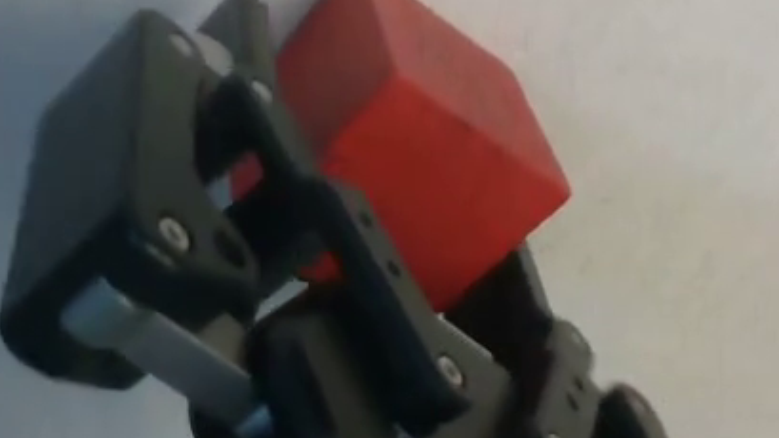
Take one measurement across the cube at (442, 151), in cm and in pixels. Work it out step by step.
Real span ≈ 6.9 cm
Endpoints: (318, 0), (519, 245)
Apparent span = √((519 − 318)² + (245 − 0)²) = 317 px
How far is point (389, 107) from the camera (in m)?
0.217
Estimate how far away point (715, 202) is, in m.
0.301
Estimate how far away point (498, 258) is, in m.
0.243
